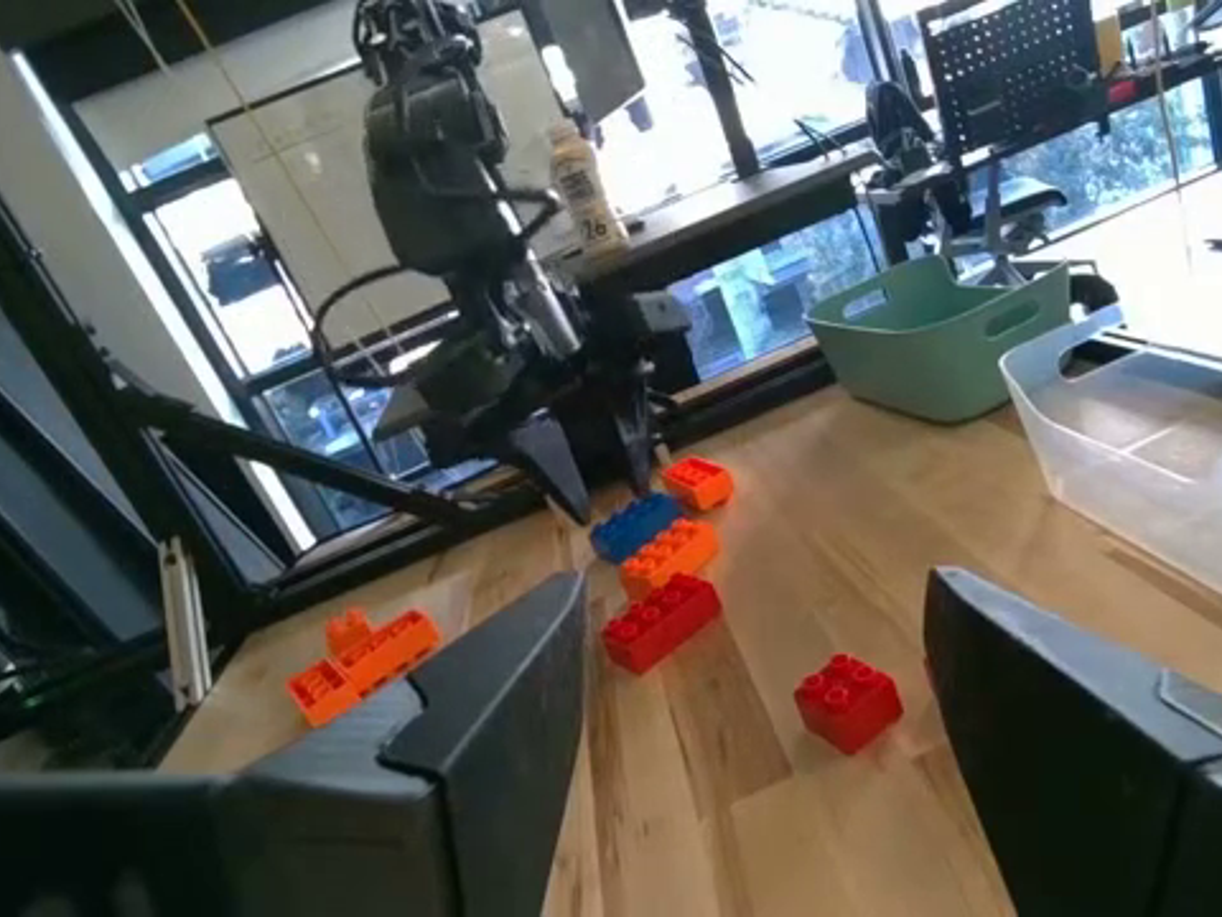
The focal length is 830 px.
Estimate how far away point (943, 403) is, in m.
0.573
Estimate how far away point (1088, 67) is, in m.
2.260
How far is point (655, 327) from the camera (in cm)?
47.9
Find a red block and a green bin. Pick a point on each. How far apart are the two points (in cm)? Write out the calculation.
Red block: pixel (851, 709), depth ≈ 33.8 cm
Green bin: pixel (917, 332), depth ≈ 54.8 cm
Difference across the image ≈ 20.6 cm
Depth difference = 54.8 - 33.8 = 21.0 cm
Straight-line distance = sqrt(difference across the image^2 + depth difference^2) = sqrt(20.6^2 + 21.0^2) = 29.4 cm
